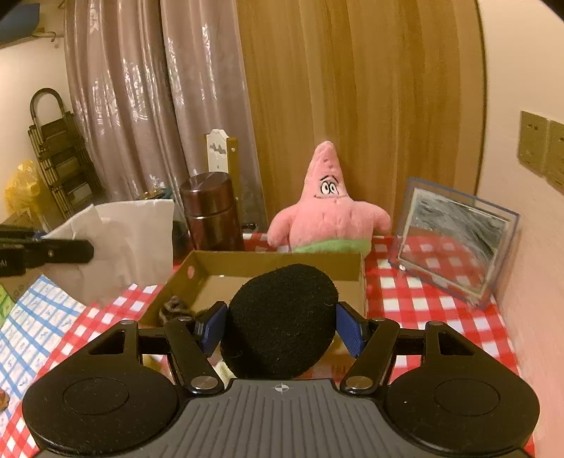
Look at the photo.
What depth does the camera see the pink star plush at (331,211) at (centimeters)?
It's 44.1 centimeters away.

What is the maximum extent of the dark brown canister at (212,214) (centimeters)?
It measures roughly 16.4 centimeters.

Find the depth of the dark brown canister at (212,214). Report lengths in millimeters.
I'd estimate 486 millimeters.

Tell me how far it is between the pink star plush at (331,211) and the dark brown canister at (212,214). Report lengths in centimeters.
Estimated: 22.2 centimeters.

